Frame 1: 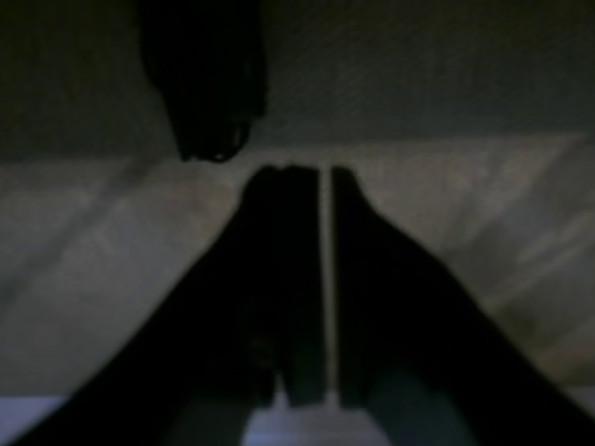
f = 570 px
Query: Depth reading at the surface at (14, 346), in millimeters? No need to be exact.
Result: 1067
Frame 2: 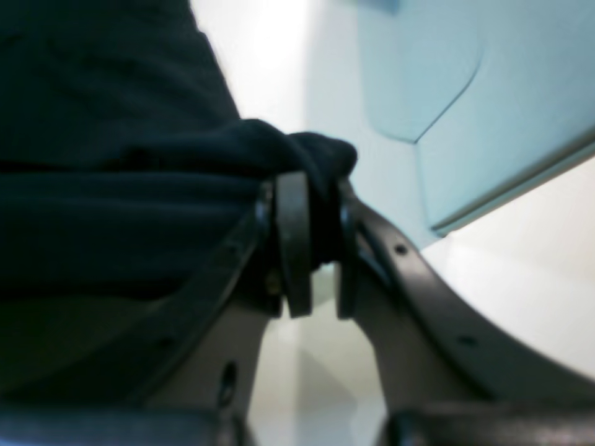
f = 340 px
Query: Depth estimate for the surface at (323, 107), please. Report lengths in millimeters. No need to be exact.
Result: 347
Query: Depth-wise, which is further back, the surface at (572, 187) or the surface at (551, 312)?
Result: surface at (572, 187)
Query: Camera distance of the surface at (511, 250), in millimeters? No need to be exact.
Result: 352
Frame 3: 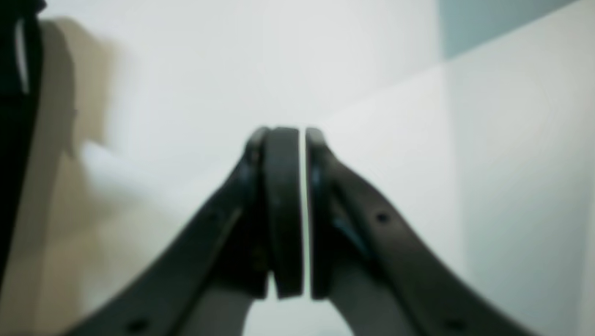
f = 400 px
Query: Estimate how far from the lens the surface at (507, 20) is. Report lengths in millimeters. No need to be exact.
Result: 286
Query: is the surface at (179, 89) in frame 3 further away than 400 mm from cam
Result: No
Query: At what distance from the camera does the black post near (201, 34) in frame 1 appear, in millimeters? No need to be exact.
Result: 587
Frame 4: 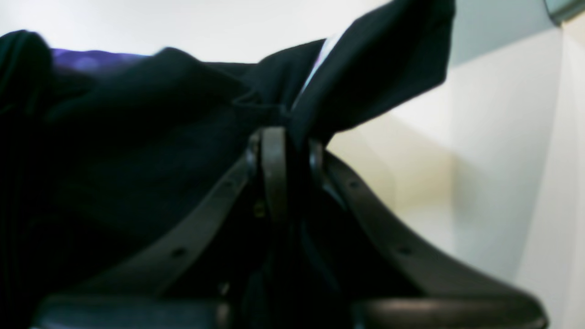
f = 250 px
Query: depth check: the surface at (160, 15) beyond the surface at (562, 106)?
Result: No
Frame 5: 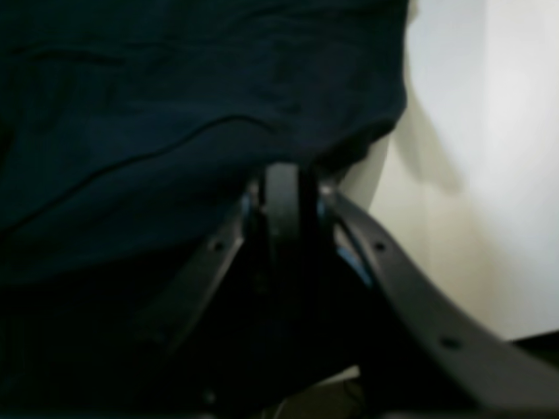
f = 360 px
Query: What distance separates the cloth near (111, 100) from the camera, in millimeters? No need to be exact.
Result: 221
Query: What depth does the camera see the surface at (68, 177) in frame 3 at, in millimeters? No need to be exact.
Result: 196
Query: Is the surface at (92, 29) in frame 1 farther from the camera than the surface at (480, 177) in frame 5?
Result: Yes
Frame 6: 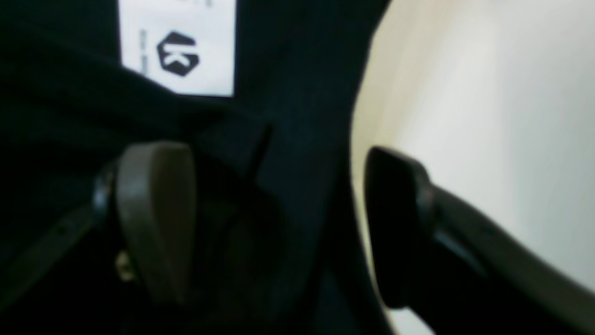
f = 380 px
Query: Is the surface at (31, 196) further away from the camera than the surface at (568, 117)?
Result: No
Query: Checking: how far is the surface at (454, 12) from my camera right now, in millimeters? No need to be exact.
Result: 137
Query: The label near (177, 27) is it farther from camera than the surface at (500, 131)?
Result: No
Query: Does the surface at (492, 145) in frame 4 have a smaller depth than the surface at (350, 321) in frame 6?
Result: No
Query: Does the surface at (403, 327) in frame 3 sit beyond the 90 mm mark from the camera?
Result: No
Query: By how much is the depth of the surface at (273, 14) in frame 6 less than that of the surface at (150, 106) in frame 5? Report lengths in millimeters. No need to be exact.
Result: 109
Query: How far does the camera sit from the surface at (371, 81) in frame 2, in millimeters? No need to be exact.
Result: 385
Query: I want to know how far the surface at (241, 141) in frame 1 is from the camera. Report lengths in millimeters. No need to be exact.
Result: 691
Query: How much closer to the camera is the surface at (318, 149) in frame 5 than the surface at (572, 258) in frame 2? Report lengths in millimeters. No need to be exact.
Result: 181
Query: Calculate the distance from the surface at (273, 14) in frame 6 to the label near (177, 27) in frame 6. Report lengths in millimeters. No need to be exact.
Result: 29
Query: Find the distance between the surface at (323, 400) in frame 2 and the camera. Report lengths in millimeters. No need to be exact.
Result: 237
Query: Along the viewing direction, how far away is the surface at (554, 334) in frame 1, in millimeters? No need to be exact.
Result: 1015
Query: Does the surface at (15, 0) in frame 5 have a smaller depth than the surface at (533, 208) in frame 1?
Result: Yes
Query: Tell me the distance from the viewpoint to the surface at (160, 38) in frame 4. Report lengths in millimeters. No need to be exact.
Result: 179
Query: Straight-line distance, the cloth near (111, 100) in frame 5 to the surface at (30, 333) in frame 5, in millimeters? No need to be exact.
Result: 132
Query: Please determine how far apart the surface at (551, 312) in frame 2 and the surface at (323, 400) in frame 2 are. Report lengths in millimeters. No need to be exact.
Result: 265
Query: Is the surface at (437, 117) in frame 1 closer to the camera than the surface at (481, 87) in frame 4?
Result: No
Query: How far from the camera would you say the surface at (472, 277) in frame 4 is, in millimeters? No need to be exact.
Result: 50
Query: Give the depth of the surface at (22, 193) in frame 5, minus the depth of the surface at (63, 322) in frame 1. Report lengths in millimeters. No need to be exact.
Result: -820
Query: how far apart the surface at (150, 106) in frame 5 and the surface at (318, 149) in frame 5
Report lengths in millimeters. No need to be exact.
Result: 102
